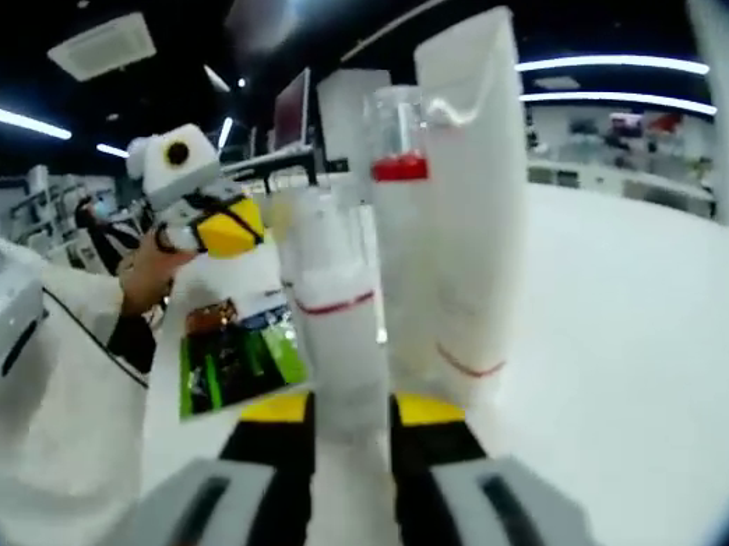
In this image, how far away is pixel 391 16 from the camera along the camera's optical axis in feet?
8.321

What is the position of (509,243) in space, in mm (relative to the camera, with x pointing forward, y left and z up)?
(102, -55, 11)

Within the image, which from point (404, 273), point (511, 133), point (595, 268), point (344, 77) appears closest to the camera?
point (511, 133)

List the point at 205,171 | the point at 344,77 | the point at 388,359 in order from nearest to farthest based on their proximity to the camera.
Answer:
the point at 388,359
the point at 205,171
the point at 344,77

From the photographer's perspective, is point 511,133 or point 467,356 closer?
point 511,133

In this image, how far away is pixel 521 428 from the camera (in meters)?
0.123

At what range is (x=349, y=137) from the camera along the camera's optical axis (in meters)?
4.312

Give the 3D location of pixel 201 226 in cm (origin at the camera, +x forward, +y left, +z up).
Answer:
(18.1, 11.3, 3.2)

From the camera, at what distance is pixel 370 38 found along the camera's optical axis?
3.065 meters

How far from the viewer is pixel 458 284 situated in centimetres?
12.4

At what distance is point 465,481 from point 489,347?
0.249 feet

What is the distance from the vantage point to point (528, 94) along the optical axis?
387.0cm

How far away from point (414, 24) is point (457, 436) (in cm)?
428.4

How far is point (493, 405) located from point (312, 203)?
0.468ft

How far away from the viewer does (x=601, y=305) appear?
20.4 centimetres

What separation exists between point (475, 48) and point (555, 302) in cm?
22.6

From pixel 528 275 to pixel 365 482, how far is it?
263 mm

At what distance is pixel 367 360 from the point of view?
0.396ft

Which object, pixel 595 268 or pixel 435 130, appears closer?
pixel 435 130

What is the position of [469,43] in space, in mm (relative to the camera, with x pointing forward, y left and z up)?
(78, -40, 84)

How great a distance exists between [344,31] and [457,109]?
416.6 centimetres

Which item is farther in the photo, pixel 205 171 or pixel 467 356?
pixel 205 171

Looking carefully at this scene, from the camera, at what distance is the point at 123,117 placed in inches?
114.89
